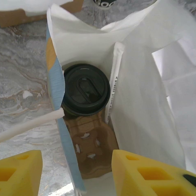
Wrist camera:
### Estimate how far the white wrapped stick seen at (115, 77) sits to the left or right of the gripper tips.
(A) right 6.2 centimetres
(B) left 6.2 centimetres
A

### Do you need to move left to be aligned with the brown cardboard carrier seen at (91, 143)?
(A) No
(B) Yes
A

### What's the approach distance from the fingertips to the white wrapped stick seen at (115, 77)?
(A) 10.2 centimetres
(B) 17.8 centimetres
B

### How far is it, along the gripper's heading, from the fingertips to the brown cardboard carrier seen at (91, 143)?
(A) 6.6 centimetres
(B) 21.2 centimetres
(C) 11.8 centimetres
B

